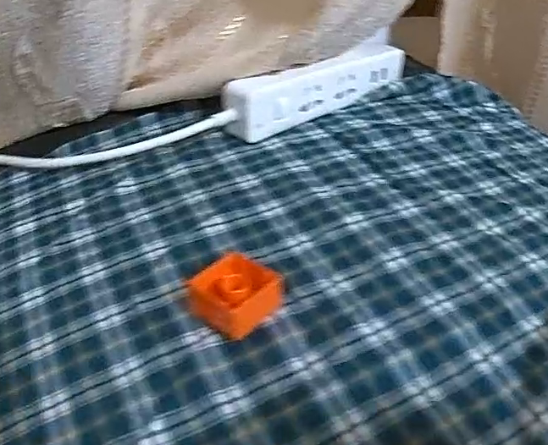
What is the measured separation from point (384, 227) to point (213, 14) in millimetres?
258

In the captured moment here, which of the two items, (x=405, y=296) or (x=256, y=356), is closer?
(x=256, y=356)

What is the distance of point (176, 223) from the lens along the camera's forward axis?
0.319 m

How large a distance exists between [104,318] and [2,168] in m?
0.221

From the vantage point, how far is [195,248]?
297mm

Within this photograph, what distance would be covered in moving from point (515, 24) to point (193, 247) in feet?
1.499

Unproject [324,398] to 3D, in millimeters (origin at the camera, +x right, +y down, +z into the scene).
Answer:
(21, 74, 211)

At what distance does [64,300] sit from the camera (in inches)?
10.58

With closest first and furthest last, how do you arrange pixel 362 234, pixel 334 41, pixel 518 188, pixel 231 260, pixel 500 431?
1. pixel 500 431
2. pixel 231 260
3. pixel 362 234
4. pixel 518 188
5. pixel 334 41

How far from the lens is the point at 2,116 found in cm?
39.9

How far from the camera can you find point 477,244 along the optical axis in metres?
0.294

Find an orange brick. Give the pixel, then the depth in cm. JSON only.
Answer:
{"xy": [235, 294], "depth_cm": 24.0}

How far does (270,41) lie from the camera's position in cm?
39.0

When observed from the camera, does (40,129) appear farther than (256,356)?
Yes

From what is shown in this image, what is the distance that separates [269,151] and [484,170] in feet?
0.526

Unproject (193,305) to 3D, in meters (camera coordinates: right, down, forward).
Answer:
(-0.039, 0.039, 0.248)

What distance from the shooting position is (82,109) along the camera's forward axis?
0.407m

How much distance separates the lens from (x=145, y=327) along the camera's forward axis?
0.818 ft
